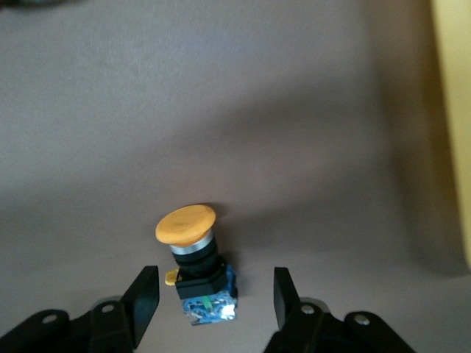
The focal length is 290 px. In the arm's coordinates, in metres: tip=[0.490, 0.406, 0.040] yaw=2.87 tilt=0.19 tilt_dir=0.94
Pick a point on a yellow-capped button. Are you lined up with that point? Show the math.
Yellow-capped button: at (184, 227)
Where the gripper would land: (226, 241)
Error right in the picture ≈ -0.022 m
Error up in the picture ≈ 0.025 m
Picture right, in the arm's axes = (cos(yaw), sin(yaw)) = (cos(2.87), sin(2.87)) = (-0.963, 0.268)
Picture up, in the arm's axes = (-sin(yaw), cos(yaw)) = (-0.268, -0.963)
Move = error right · picture right + error up · picture up = -0.022 · (-0.963, 0.268) + 0.025 · (-0.268, -0.963) = (0.014, -0.030) m
New position = tip + move = (0.490, 0.406) + (0.014, -0.030) = (0.504, 0.376) m
Length of the move = √(0.014² + (-0.030)²) = 0.033 m
Lined up (within 0.02 m)? 0.033 ≥ 0.02, so no
